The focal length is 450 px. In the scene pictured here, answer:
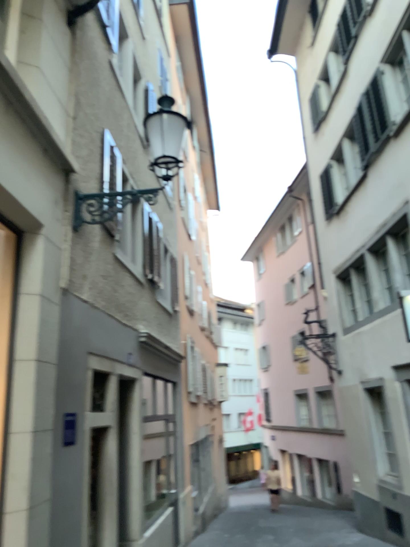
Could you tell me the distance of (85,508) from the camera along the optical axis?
4305mm

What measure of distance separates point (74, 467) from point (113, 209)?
2.54 meters

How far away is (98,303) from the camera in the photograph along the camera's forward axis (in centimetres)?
480

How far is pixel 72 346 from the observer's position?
4277mm

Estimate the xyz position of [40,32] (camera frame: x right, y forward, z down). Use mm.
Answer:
(-1586, 4344, -2301)

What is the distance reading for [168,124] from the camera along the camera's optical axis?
4562mm

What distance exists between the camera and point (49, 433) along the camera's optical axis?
3.67 m

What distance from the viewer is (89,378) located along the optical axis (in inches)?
183

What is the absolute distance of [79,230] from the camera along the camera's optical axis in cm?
457

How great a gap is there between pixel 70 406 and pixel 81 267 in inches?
52.9

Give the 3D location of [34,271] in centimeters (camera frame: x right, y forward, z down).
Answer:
(-141, 372, -1)

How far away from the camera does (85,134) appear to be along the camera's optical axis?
4.87 meters

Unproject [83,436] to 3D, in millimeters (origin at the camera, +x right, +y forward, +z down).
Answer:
(-1185, 4375, 1583)

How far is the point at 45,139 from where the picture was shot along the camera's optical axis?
395 cm
